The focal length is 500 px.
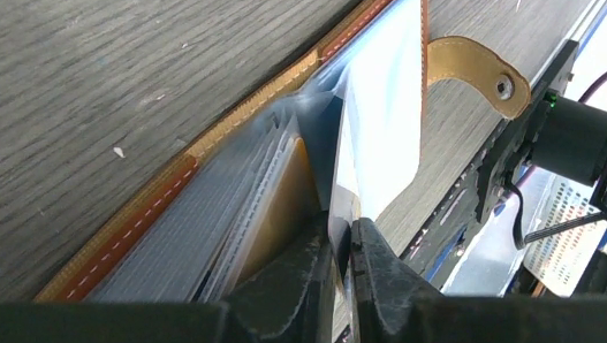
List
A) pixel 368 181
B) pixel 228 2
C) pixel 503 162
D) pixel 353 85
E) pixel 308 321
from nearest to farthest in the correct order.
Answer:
pixel 308 321, pixel 228 2, pixel 353 85, pixel 368 181, pixel 503 162

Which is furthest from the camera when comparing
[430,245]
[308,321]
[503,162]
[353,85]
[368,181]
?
[503,162]

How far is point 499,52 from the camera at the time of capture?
0.922ft

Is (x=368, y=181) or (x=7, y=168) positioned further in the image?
(x=368, y=181)

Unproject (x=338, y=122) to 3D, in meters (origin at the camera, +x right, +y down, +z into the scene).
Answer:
(0.010, -0.014, 0.139)

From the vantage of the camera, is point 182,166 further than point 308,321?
Yes

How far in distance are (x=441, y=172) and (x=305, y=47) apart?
0.562 ft

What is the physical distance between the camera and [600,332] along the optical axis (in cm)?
3.1

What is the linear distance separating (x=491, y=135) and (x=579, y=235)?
0.587 m

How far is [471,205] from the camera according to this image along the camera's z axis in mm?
366

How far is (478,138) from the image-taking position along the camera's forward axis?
12.59 inches

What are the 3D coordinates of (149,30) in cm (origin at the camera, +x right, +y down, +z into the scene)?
(-2.8, -2.6, 9.4)

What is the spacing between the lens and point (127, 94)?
3.79 inches

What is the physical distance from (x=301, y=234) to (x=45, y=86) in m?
0.063

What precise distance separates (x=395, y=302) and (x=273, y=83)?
0.066 m

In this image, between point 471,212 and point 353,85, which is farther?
point 471,212

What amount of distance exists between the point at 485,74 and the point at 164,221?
0.460 feet

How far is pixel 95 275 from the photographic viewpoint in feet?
0.341

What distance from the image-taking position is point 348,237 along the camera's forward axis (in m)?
0.135

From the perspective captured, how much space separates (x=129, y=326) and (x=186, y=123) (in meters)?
0.081

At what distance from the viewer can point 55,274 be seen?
100 mm

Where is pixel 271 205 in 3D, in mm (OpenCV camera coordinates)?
(-7, 8, 117)

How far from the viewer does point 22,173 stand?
87 millimetres
